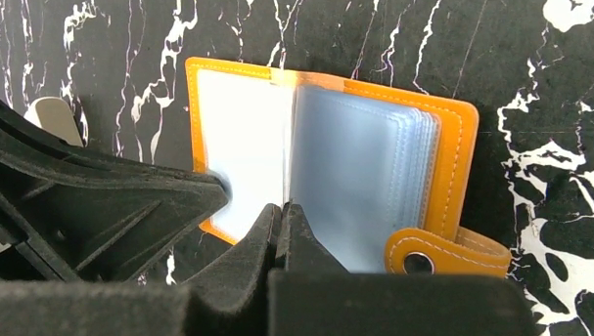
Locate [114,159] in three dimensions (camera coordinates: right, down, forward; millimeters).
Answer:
(-90, -4, 210)

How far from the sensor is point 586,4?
0.387 ft

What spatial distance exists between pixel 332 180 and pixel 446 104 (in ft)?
0.179

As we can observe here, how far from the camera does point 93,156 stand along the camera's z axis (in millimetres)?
206

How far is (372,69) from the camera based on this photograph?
16.7cm

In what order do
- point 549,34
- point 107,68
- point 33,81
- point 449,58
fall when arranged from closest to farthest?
1. point 549,34
2. point 449,58
3. point 107,68
4. point 33,81

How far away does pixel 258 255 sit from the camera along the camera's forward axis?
9.4 centimetres

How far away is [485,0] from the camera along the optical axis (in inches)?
5.31

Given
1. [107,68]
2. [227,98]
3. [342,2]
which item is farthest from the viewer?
[107,68]

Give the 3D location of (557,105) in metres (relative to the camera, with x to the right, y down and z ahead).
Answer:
(0.080, -0.019, 0.128)

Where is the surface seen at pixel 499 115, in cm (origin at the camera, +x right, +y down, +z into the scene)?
(6.8, -1.8, 14.0)

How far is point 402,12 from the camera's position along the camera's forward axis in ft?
0.506

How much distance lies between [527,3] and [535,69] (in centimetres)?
2.0

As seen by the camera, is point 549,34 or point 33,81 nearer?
point 549,34

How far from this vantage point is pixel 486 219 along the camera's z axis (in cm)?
15.0

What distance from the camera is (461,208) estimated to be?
0.142 m

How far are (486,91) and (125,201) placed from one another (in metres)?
0.163

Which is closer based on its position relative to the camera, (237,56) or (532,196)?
(532,196)

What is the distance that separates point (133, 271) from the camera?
21.1cm

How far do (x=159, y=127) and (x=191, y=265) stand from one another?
3.70 inches

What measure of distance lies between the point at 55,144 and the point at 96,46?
136mm

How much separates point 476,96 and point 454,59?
0.59 inches
